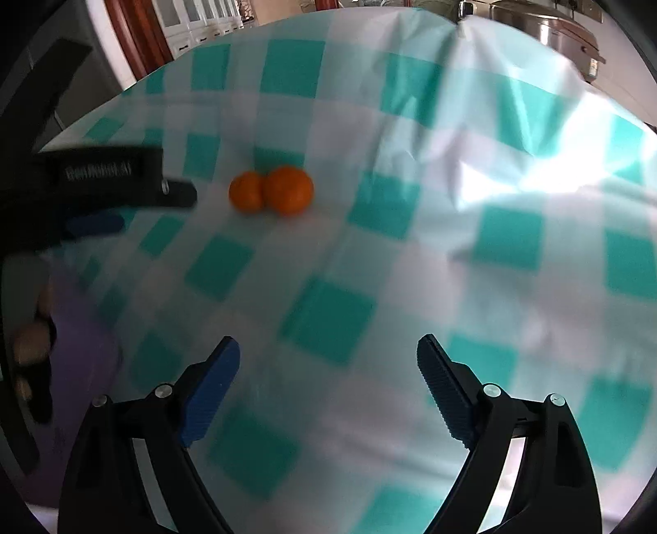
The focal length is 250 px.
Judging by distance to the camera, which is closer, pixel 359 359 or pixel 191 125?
pixel 359 359

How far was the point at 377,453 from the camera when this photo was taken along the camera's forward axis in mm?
125

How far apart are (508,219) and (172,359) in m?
0.29

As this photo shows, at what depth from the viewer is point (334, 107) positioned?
0.18 metres

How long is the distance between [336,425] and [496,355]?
0.377ft

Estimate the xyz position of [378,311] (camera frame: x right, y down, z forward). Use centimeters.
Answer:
(3.4, 2.7, 17.3)

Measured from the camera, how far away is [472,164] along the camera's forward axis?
0.16 meters

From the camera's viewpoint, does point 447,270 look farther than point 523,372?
Yes

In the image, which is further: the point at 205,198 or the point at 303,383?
the point at 205,198

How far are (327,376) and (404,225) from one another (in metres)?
0.13

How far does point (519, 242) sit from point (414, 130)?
12.0cm

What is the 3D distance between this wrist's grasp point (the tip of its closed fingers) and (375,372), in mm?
46

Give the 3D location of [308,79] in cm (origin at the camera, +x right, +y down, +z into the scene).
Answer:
(-1.9, -16.3, 16.8)

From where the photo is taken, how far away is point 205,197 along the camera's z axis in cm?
25.8

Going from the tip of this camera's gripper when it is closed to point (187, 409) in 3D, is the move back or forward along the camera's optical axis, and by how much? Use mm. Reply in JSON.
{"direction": "back", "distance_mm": 68}

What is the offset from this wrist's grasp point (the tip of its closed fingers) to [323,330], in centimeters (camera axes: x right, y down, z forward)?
(-0.6, 0.4, 4.2)

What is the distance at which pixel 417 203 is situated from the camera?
20.5 centimetres

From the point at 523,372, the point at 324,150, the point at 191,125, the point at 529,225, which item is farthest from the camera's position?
the point at 191,125

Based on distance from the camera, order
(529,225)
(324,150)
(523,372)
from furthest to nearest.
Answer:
(324,150) → (529,225) → (523,372)

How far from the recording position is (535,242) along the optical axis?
0.460ft

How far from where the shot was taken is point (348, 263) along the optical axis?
0.20m

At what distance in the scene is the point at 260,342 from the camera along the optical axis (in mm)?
172

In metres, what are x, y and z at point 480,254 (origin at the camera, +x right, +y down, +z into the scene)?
(0.115, -0.014, 0.170)

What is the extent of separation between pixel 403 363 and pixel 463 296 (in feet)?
0.22

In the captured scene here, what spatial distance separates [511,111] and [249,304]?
248mm

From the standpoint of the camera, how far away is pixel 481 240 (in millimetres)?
172

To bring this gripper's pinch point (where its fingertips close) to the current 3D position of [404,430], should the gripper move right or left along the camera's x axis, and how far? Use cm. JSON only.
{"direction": "right", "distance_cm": 4.5}
